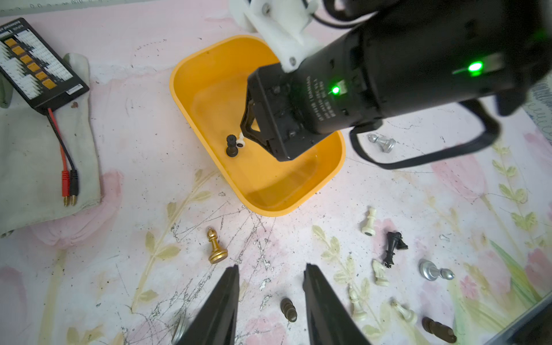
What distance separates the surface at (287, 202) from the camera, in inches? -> Relative to the camera, the surface at (287, 202) sits at a depth of 11.3 in.
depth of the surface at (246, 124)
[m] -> Seen from the camera, the surface at (246, 124) lies at a depth of 0.215 m.
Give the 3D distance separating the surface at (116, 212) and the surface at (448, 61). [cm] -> The distance of the surface at (116, 212) from the surface at (448, 61) is about 35.1 cm.
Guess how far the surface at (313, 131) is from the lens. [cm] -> Seen from the camera, the surface at (313, 131) lies at a depth of 15.6 cm.
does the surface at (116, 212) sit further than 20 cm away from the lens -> yes
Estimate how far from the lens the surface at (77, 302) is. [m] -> The surface at (77, 302) sits 0.227 m from the camera.
